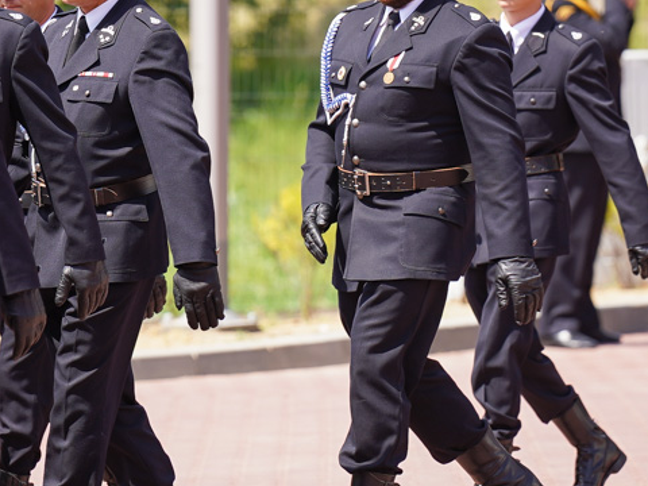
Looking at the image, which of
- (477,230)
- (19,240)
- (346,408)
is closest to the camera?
(19,240)

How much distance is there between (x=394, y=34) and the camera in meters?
11.9

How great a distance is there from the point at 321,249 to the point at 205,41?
796 centimetres

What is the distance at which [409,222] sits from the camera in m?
11.6

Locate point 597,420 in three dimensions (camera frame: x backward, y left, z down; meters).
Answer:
(-16.58, -1.21, 0.79)

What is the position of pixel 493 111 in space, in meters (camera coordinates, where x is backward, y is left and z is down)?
(-11.51, -0.52, -0.41)

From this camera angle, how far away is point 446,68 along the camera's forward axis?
11600 mm

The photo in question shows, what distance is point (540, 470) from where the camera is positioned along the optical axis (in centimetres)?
1468

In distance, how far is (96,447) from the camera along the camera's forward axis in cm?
1082

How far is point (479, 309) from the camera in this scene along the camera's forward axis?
13.5 meters

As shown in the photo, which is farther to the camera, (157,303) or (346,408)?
(346,408)

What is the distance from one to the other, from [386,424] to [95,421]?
106cm

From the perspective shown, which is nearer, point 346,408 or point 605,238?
point 346,408

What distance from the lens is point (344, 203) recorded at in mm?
12086

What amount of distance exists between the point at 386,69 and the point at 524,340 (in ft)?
4.90

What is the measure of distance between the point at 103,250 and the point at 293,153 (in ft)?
45.7

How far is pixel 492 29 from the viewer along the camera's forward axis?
11702mm

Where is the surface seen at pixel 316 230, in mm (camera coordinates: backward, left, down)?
(-12156, 24, -42)

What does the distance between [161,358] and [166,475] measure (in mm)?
7545

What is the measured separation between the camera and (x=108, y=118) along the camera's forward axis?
440 inches

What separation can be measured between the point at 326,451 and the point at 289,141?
29.4 feet

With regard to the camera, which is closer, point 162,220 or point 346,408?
point 162,220

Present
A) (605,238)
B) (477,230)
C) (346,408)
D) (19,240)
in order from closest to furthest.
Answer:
(19,240)
(477,230)
(346,408)
(605,238)
